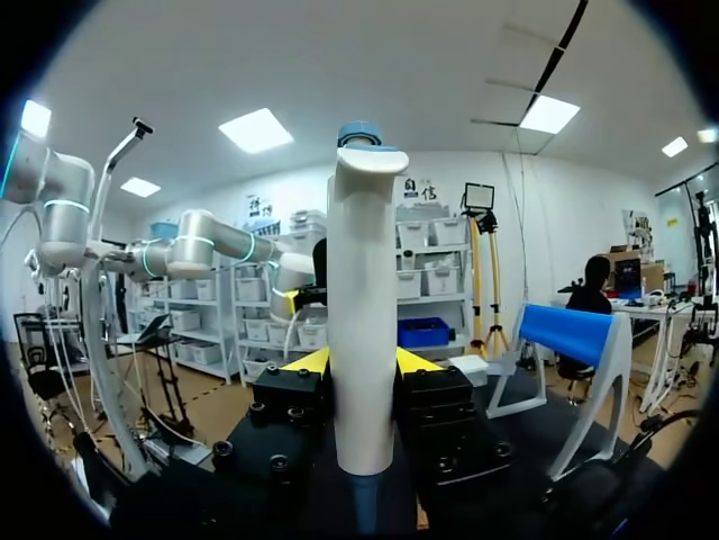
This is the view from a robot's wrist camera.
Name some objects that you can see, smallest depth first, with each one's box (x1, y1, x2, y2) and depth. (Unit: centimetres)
- blue plastic bin: [398, 317, 450, 349]; 182.6 cm
- white storage bin: [397, 270, 422, 299]; 188.4 cm
- white storage bin: [425, 267, 458, 296]; 190.9 cm
- white storage bin: [298, 321, 327, 350]; 194.4 cm
- white storage bin: [433, 218, 466, 245]; 194.7 cm
- white storage bin: [267, 322, 298, 346]; 202.5 cm
- white storage bin: [397, 222, 429, 249]; 203.2 cm
- yellow tripod: [467, 210, 510, 359]; 212.5 cm
- white storage bin: [290, 228, 326, 255]; 214.6 cm
- white storage bin: [244, 318, 269, 342]; 219.5 cm
- white storage bin: [236, 278, 266, 302]; 219.5 cm
- white storage bin: [195, 279, 216, 300]; 224.7 cm
- white storage bin: [191, 343, 221, 366]; 228.5 cm
- white box: [171, 310, 201, 331]; 232.3 cm
- white storage bin: [170, 280, 198, 299]; 240.4 cm
- blue plastic bin: [151, 222, 179, 240]; 249.8 cm

